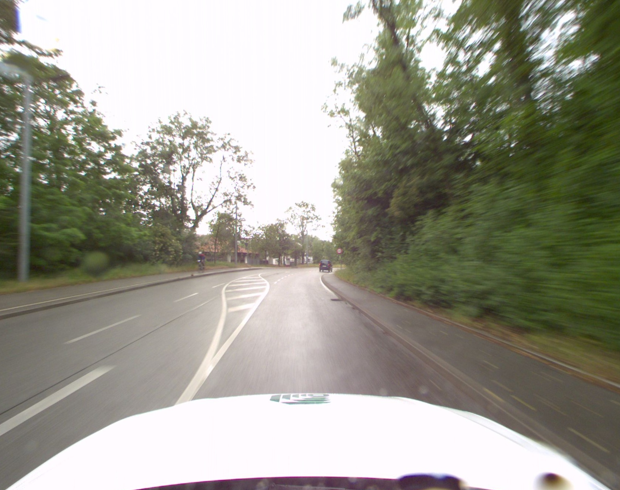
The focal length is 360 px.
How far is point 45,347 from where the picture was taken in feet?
19.5

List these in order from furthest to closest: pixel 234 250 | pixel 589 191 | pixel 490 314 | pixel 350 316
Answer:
pixel 234 250 → pixel 350 316 → pixel 490 314 → pixel 589 191

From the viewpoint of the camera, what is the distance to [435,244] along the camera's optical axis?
11.8 metres

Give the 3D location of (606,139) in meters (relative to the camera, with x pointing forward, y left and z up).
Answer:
(6.57, -5.11, 1.79)

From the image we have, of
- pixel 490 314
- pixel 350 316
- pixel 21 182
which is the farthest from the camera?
pixel 21 182

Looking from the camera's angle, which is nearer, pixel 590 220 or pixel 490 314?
pixel 590 220

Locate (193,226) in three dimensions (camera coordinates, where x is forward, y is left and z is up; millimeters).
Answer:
(40159, 13162, 2085)

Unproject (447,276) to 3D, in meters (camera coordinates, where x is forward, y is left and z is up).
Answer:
(8.89, -3.30, -0.76)

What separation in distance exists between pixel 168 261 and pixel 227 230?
13688 mm

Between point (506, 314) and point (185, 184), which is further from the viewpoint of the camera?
point (185, 184)

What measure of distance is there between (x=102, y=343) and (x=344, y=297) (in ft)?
29.7

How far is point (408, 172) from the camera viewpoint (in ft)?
53.7

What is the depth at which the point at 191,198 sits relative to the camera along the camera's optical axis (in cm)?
4056

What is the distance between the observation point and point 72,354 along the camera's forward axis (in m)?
5.57

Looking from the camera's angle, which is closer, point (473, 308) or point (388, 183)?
point (473, 308)

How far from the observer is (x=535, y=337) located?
5.55 metres

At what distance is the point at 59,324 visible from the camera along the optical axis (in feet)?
25.7

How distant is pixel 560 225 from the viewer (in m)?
6.16

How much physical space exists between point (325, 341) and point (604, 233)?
4.57 metres

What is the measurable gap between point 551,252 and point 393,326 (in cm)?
307

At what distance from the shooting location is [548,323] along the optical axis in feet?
19.3

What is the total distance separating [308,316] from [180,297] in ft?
20.7

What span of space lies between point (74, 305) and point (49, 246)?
8.07 metres
